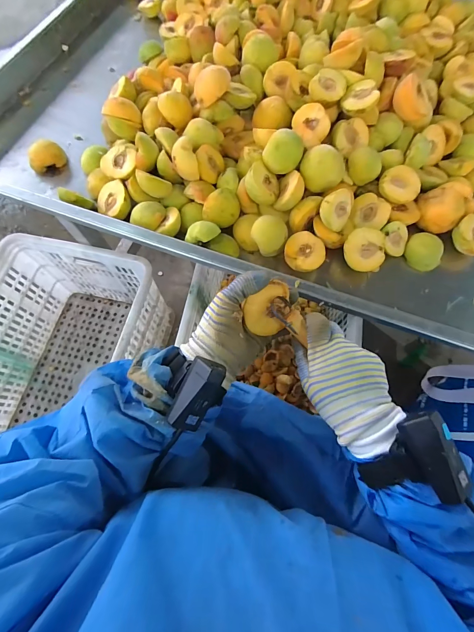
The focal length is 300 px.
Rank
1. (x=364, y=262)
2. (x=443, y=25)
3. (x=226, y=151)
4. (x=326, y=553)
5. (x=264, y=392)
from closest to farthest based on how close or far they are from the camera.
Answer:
(x=326, y=553) < (x=264, y=392) < (x=364, y=262) < (x=226, y=151) < (x=443, y=25)

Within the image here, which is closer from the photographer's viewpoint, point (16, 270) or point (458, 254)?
point (458, 254)

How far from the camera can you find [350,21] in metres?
0.618

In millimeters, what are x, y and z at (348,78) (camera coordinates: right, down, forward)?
(184, -392, 489)

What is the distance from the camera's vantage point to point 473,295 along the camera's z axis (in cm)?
46.9

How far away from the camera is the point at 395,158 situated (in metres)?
0.509

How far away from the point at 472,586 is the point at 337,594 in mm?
122

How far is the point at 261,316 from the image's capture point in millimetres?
349

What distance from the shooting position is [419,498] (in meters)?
0.268

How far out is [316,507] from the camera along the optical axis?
33.7cm

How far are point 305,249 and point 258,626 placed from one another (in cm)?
41.9

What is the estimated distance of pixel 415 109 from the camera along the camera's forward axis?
0.493 metres

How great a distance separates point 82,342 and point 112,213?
46.8 cm

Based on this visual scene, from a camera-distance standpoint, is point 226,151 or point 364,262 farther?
point 226,151

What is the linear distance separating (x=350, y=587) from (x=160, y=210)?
50.3cm

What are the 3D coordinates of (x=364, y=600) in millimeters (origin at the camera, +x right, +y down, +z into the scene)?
(92, 205, 214)

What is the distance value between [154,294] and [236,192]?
327 mm

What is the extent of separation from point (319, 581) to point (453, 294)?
44.1 cm

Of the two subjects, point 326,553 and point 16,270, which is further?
point 16,270

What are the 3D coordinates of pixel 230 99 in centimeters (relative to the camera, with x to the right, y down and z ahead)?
(-1.2, -37.5, 51.3)

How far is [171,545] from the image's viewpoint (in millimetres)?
213

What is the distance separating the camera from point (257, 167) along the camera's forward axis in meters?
0.450

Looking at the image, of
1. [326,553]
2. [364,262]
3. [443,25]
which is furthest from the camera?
[443,25]
